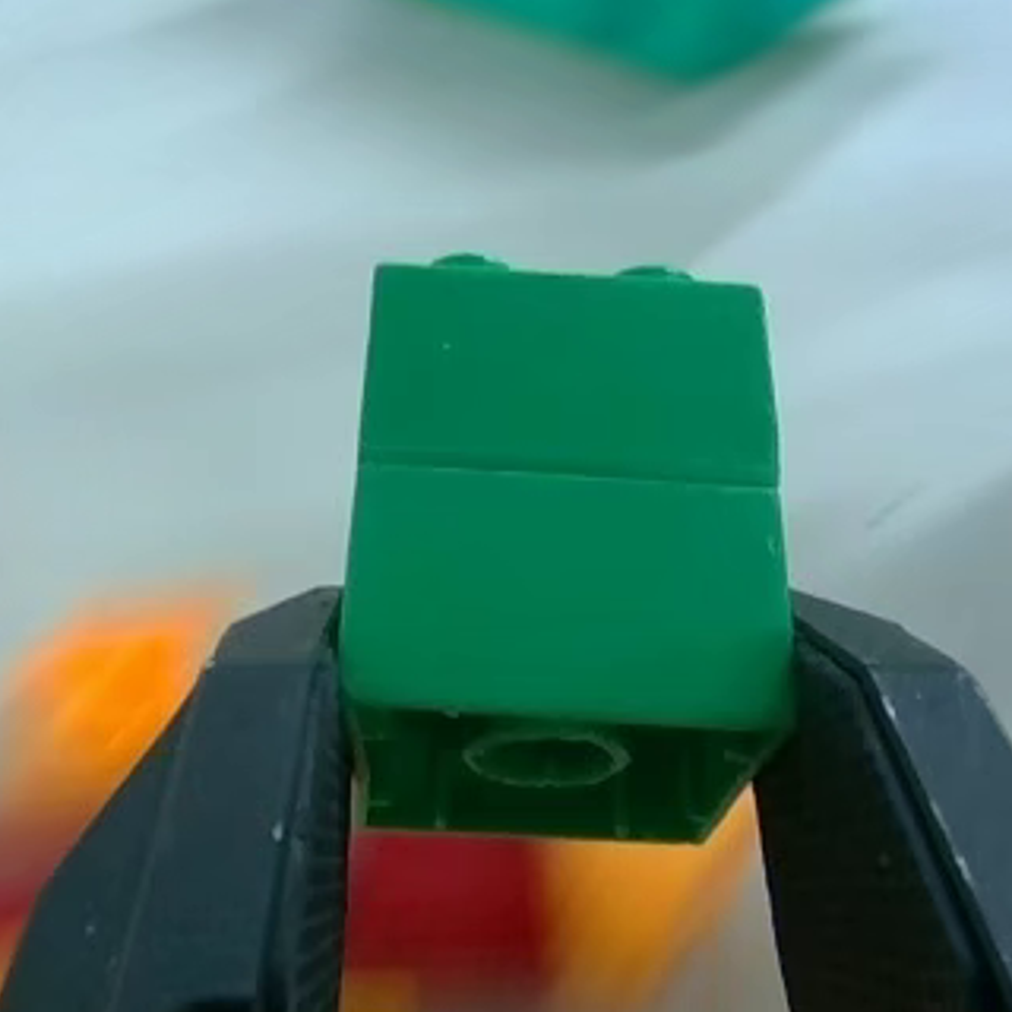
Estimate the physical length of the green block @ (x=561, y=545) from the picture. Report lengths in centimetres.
4.8 cm
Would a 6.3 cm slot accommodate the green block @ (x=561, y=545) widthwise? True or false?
true
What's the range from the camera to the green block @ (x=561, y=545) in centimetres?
9.4 cm
